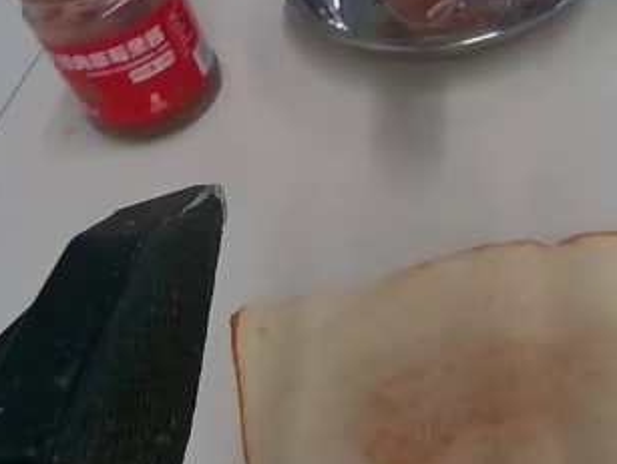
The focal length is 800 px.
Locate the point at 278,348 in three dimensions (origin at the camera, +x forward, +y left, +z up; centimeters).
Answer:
(24.6, 0.8, -3.4)

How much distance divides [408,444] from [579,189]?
0.349 feet

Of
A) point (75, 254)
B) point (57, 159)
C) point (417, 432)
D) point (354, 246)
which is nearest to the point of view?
point (75, 254)

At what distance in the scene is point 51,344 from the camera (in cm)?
6.8

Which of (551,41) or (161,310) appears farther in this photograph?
(551,41)

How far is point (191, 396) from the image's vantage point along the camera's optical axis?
91 millimetres

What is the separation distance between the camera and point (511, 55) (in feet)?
1.027

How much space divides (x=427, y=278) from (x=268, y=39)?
163 mm

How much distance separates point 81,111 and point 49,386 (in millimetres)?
315

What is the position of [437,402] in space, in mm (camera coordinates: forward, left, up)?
(219, -35, -46)

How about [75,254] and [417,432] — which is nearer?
[75,254]

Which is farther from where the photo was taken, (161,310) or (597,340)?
(597,340)

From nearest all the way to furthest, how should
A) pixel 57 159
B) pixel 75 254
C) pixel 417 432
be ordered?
pixel 75 254 < pixel 417 432 < pixel 57 159

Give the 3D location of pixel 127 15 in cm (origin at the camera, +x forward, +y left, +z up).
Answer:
(29.5, 6.6, 8.0)

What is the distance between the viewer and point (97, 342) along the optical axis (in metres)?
0.068

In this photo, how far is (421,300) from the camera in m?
0.242

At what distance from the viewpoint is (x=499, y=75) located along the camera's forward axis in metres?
0.308

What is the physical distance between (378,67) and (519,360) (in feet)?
0.504

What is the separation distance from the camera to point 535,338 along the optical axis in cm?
22.1

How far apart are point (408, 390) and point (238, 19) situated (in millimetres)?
221

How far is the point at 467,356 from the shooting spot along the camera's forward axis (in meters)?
0.224

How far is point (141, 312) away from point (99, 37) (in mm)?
243

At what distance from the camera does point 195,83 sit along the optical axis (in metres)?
0.330
